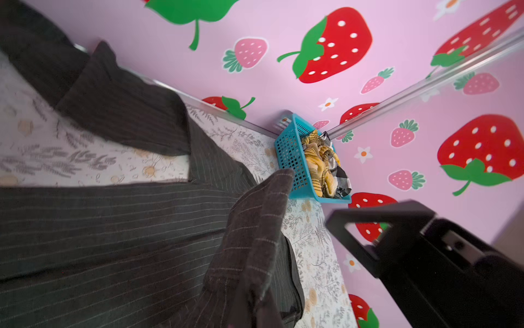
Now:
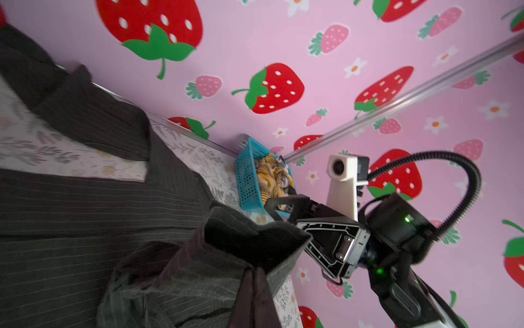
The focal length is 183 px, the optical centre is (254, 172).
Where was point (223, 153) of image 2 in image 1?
[262, 135]
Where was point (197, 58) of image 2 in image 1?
[237, 15]
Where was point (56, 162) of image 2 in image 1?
[92, 170]
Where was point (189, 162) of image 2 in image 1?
[230, 150]
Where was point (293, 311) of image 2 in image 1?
[345, 302]
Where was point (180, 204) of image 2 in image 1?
[228, 201]
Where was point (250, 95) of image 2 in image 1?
[300, 59]
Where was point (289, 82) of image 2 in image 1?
[353, 35]
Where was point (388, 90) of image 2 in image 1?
[489, 31]
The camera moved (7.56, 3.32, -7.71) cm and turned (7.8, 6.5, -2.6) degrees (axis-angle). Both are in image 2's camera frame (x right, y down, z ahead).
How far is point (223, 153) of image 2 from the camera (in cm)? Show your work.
Match in image 1: (262, 135)
Lens distortion: small
Without the rotation = (262, 135) rotated by (-7.8, -6.5, 2.6) degrees = (242, 160)
Shift in x = 242 - 223 = 19 px
Pixels from centre = 242 - 254 = -12 px
Depth = (focal length * move right - pixels from centre * move ahead) / shift = (183 * 7.56 - (-12) * (-7.71)) / 19 = (1383.48 - 92.52) / 19 = 1290.96 / 19 = 67.9 cm
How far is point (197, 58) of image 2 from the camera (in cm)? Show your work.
Match in image 1: (237, 15)
Lens distortion: small, but non-square pixels can throw off triangulation
Depth by eye ~ 41.0 cm
